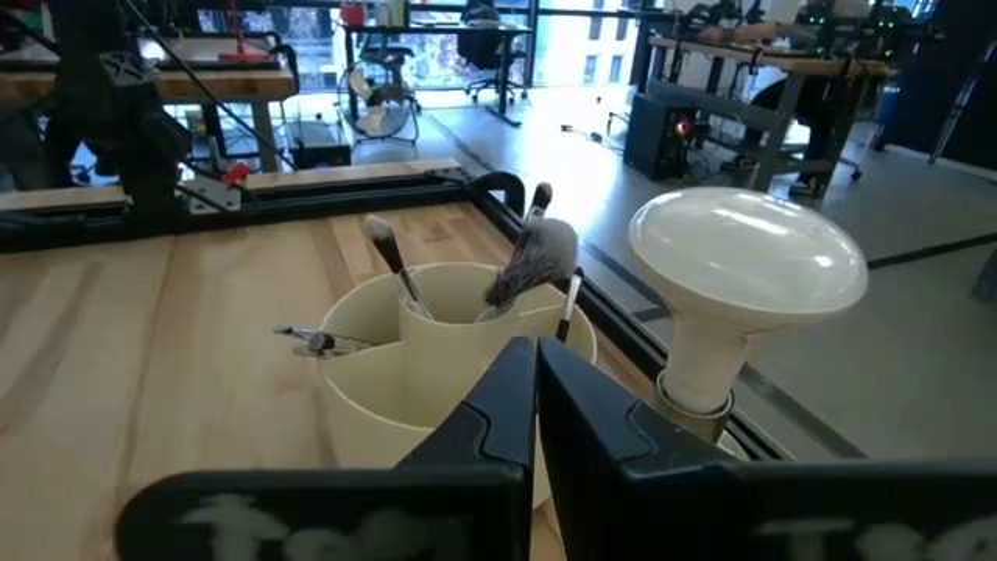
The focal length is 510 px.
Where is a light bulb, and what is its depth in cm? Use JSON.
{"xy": [748, 267], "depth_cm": 19.2}
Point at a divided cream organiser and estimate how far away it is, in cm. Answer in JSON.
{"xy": [408, 370], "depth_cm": 25.6}
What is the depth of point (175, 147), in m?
0.512
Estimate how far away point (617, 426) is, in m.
0.068
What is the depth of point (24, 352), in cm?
36.9
